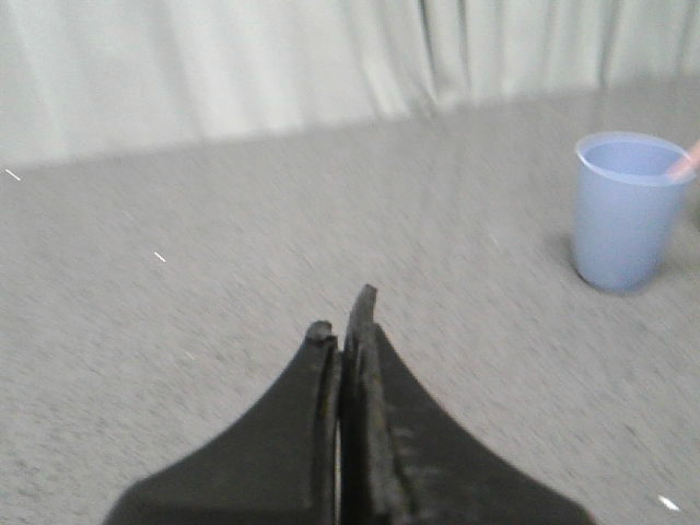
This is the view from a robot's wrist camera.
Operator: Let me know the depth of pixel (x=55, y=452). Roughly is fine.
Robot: About 13 inches.
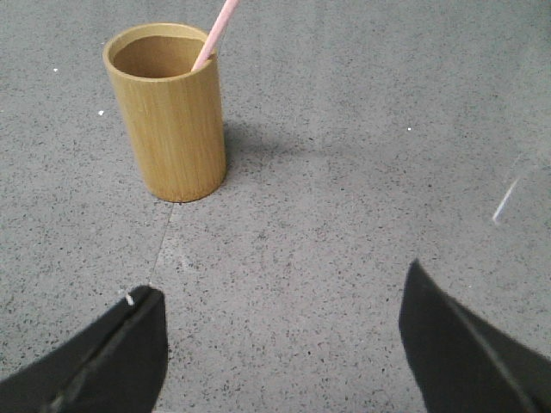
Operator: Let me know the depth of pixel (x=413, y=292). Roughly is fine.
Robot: About 4 inches.
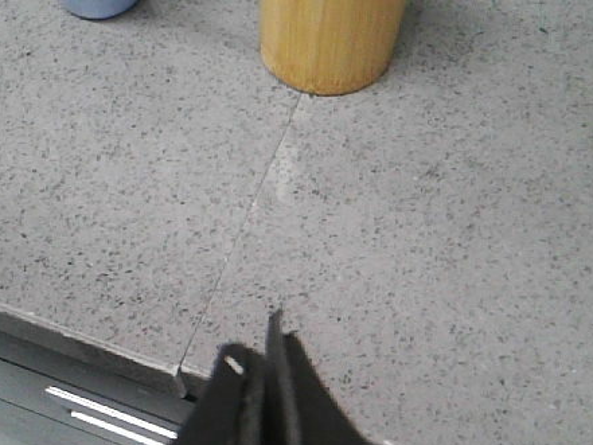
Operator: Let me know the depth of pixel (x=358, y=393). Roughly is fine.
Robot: About 12 inches.
